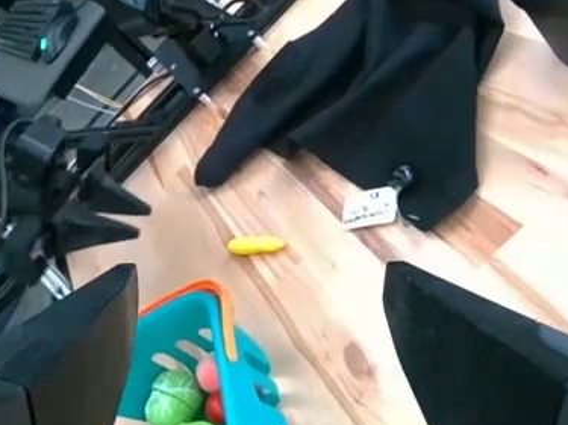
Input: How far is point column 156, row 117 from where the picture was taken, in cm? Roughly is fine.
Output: It's about 71cm away.
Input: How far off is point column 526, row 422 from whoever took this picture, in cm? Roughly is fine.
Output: The depth is 7cm.
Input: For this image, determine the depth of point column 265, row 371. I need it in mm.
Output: 401mm or so.
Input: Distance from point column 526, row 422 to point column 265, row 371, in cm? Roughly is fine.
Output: Just about 35cm.
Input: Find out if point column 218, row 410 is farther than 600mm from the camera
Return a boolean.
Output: false
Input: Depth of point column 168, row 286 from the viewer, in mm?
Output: The camera is 537mm from point column 168, row 286.
